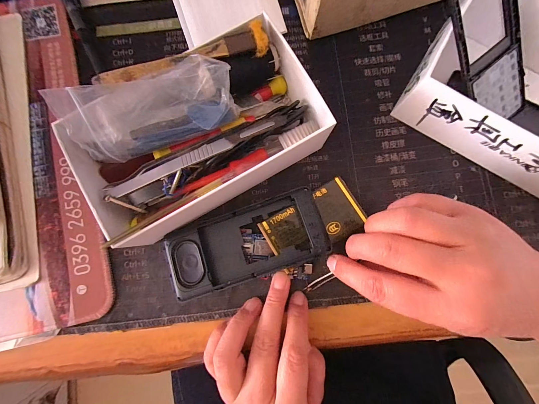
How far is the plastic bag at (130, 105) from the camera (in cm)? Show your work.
Opposite edges: (49, 109), (230, 67)
Real size ≈ 12.3 cm
Size in the image = √((230 - 49)² + (109 - 67)²) = 186 px
Focal length ≈ 240 px
Distance from the camera = focal length · real size / size in the image = 240 · 12.3 / 186 = 15.9 cm
